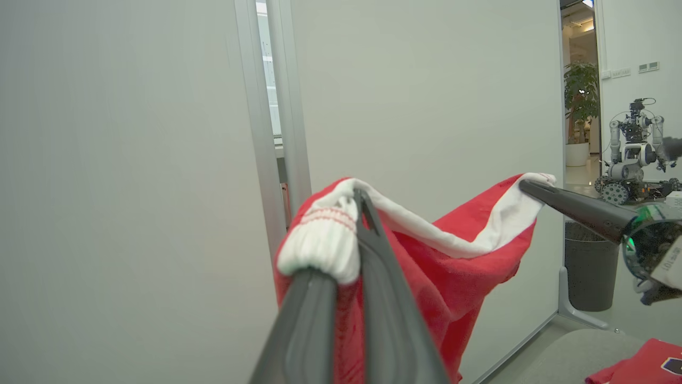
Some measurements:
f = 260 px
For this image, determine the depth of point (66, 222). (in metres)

0.294m.

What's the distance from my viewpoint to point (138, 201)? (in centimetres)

33.0cm.

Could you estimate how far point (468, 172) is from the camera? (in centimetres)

64.5cm.

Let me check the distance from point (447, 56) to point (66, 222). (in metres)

0.712m.

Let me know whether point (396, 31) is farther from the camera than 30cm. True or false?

True.

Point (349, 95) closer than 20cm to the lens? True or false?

False.

